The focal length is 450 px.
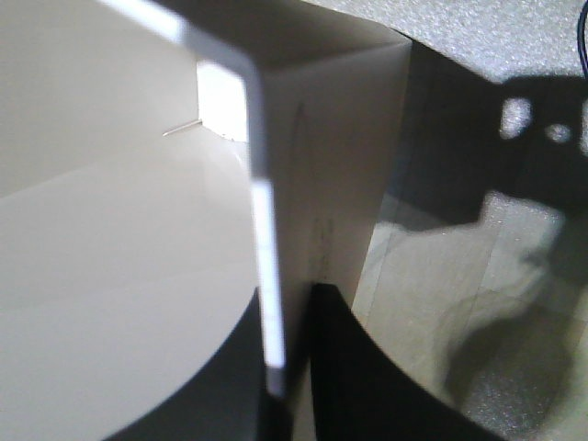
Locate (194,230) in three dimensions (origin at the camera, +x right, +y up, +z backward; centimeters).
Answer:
(-8.7, -2.0, -39.0)

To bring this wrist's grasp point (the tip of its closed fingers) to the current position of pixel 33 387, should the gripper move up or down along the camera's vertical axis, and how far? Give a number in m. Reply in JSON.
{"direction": "down", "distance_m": 0.057}

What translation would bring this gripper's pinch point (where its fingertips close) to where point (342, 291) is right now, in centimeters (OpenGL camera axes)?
(1.6, 0.0, -4.0)

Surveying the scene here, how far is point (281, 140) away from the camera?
0.092 m

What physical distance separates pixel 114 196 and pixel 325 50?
336 mm

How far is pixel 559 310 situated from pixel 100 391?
1.892 ft

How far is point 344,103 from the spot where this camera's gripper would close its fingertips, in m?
0.065

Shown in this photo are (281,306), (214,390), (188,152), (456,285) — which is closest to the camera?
(214,390)

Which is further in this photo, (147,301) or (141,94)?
(141,94)

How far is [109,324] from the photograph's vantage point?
268 millimetres

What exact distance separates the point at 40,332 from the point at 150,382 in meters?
0.072

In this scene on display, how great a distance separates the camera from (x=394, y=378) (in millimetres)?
76

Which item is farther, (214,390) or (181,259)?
(181,259)

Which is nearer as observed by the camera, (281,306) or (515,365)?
(281,306)

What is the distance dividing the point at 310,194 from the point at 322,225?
2.0cm

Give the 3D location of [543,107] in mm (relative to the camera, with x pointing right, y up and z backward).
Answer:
(295, 118, -551)

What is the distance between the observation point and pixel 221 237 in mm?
390

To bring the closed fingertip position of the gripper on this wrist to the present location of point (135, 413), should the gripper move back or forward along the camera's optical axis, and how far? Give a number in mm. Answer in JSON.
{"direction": "forward", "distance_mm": 96}

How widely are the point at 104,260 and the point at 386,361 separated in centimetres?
28.2

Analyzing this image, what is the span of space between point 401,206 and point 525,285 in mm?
191

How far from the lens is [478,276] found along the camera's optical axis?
24.66 inches

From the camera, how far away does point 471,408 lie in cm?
61.7

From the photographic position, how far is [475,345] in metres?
0.668

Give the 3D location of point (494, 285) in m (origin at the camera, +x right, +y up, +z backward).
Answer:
(0.267, -0.106, -0.620)

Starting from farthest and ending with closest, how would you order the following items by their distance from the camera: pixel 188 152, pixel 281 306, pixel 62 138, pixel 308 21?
pixel 188 152 > pixel 62 138 > pixel 308 21 > pixel 281 306

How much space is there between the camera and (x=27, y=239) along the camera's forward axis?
33.0cm

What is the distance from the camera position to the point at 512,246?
1.994 ft
